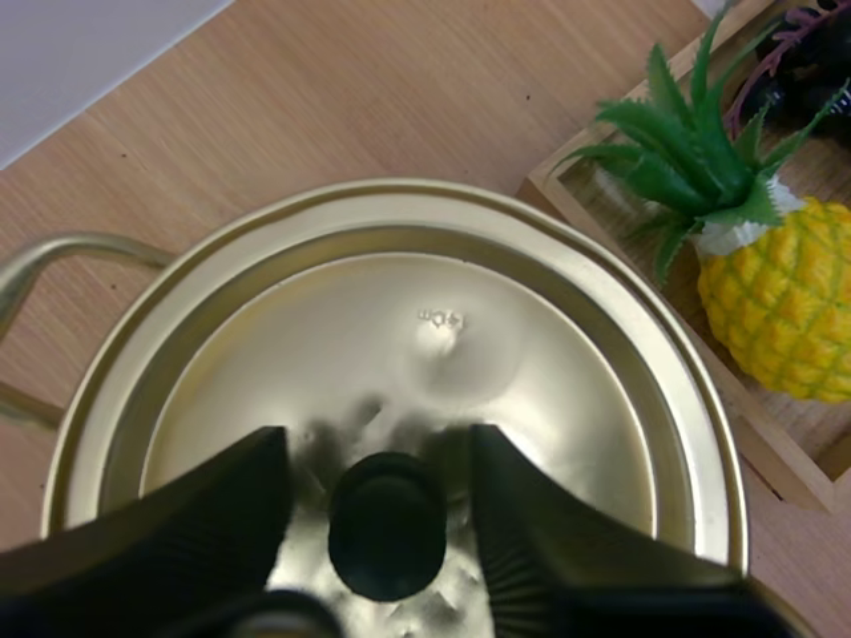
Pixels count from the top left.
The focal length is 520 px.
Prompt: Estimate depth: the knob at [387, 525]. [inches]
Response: 3.8in, roughly.

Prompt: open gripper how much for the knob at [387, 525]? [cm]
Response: Looks like 2.2cm.

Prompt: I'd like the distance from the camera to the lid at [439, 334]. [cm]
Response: Its depth is about 13.6cm.

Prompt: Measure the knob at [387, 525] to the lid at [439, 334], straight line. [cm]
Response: The distance is about 5.3cm.

